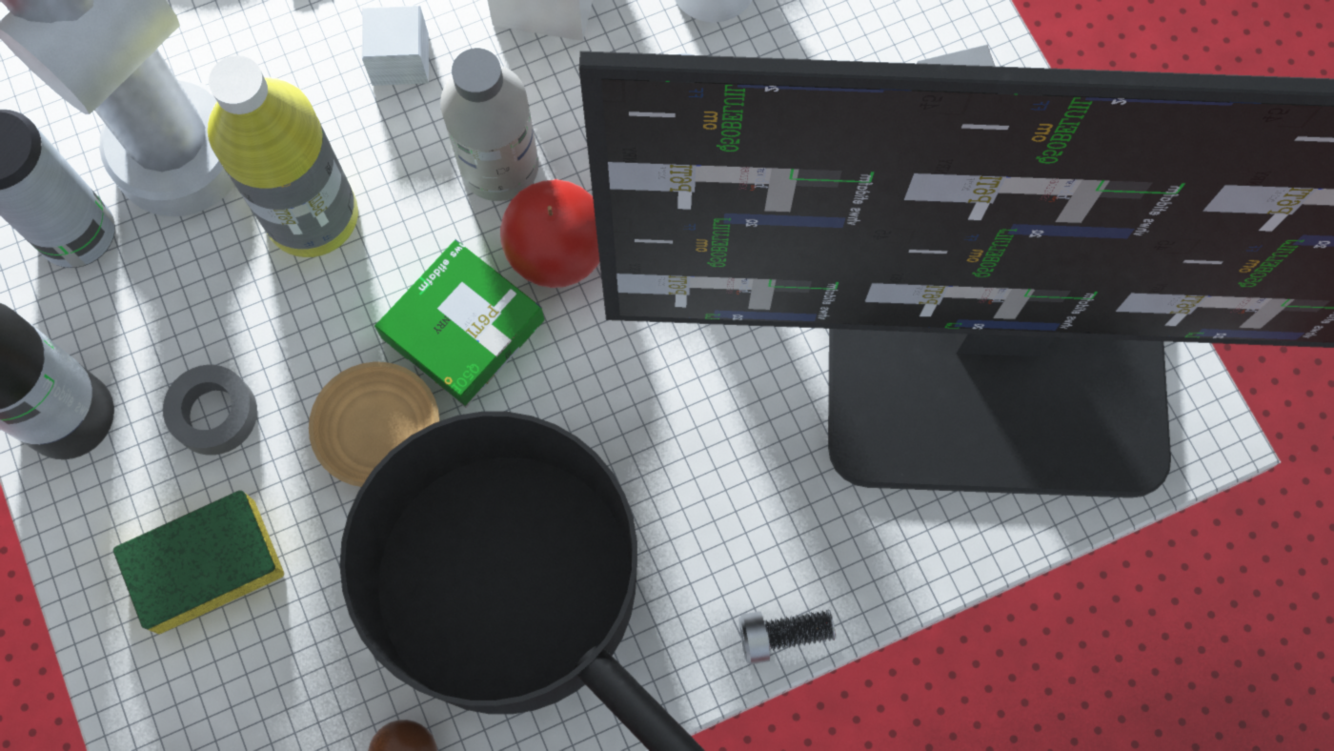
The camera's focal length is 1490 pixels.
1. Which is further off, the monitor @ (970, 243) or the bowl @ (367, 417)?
The bowl
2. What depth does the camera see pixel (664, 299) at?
86.9 cm
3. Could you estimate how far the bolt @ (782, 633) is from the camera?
90.7 cm
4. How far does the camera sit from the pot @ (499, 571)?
93.7 cm
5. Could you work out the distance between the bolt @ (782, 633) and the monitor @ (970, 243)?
27.8 cm
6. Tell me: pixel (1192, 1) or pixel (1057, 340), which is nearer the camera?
Pixel (1057, 340)
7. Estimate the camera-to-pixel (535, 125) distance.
103.3 cm
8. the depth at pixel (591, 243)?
95.1 cm
